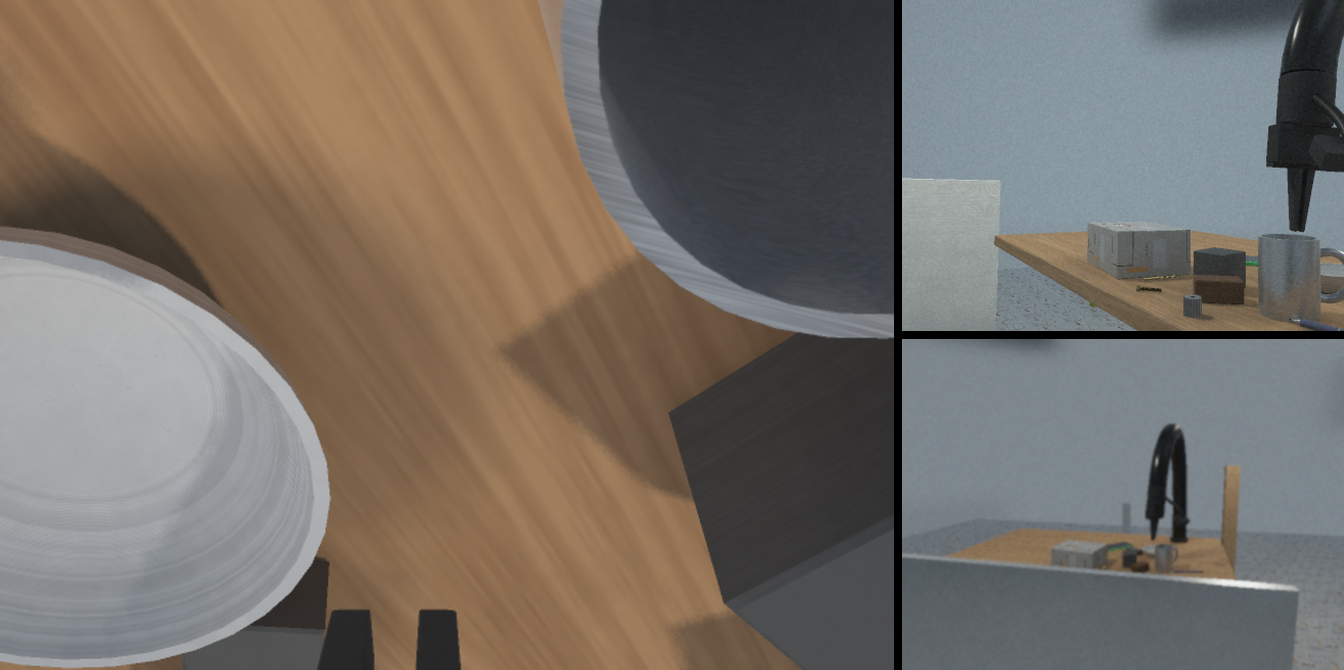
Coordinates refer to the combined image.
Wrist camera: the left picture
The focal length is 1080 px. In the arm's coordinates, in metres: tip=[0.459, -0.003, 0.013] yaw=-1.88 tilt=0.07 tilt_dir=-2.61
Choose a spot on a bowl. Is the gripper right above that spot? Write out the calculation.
Bowl: pixel (74, 453)
Where the gripper would land: (398, 253)
Offset right in the image ≈ -0.070 m
Offset up in the image ≈ -0.046 m
Image right, in the arm's axes = (cos(yaw), sin(yaw)) = (cos(-1.88), sin(-1.88)) = (-0.304, -0.953)
Image up, in the arm's axes = (-sin(yaw), cos(yaw)) = (0.953, -0.304)
Move = offset right × image right + offset up × image up = -0.070 × (-0.304, -0.953) + (-0.046) × (0.953, -0.304) = (-0.023, 0.081) m
Target = tip + move = (0.459, -0.003) + (-0.023, 0.081) = (0.436, 0.078) m
Distance to move = √((-0.023)² + 0.081²) = 0.084 m
Lined up (within 0.02 m)? 0.084 ≥ 0.02, so no
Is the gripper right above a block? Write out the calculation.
Block: pixel (871, 506)
Where the gripper would land: (398, 253)
Offset right in the image ≈ 0.080 m
Offset up in the image ≈ -0.023 m
Image right, in the arm's axes = (cos(yaw), sin(yaw)) = (cos(-1.88), sin(-1.88)) = (-0.304, -0.953)
Image up, in the arm's axes = (-sin(yaw), cos(yaw)) = (0.953, -0.304)
Move = offset right × image right + offset up × image up = 0.080 × (-0.304, -0.953) + (-0.023) × (0.953, -0.304) = (-0.046, -0.069) m
Target = tip + move = (0.459, -0.003) + (-0.046, -0.069) = (0.413, -0.072) m
Distance to move = √((-0.046)² + (-0.069)²) = 0.083 m
Lined up (within 0.02 m)? 0.083 ≥ 0.02, so no
